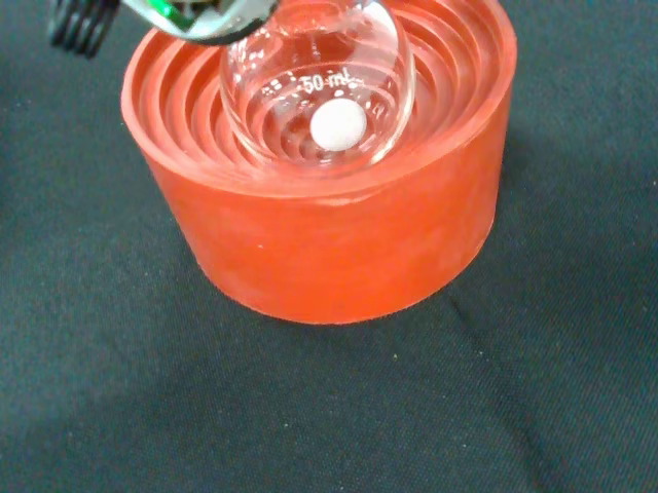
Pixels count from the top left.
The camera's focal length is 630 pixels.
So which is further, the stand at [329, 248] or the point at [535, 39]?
The farther one is the point at [535, 39].

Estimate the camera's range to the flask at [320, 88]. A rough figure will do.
Depth: 14 cm.

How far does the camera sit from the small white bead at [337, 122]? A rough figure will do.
About 14 cm.

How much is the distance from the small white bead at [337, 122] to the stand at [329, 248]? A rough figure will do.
That's roughly 3 cm.

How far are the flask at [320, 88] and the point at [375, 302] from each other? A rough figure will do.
That's roughly 5 cm.

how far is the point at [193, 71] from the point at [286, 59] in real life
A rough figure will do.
My estimate is 4 cm.

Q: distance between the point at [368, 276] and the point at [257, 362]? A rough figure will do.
4 cm or so.

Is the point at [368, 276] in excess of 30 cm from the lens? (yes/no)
No.

